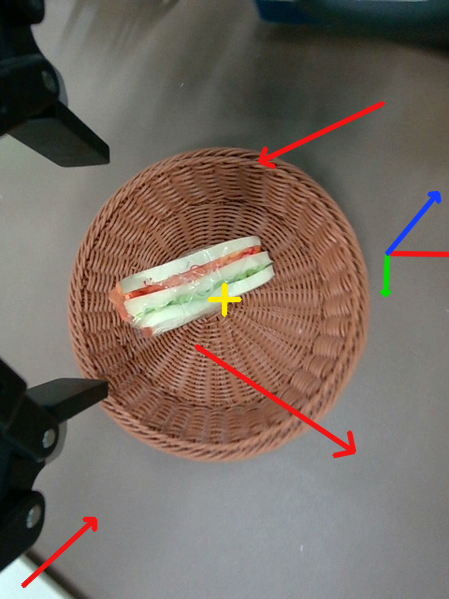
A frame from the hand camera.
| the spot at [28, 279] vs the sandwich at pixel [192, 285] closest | the sandwich at pixel [192, 285] |
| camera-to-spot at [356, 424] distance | 34.8 centimetres |
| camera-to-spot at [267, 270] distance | 35.0 centimetres |
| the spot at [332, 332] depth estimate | 33.0 centimetres |
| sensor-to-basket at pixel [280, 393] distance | 35.1 centimetres |
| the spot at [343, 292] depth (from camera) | 32.3 centimetres |
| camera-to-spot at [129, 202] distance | 37.9 centimetres |
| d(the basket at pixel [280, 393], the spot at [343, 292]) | 11.4 centimetres |
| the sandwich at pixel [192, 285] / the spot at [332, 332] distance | 13.4 centimetres |
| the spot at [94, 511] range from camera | 41.1 centimetres |
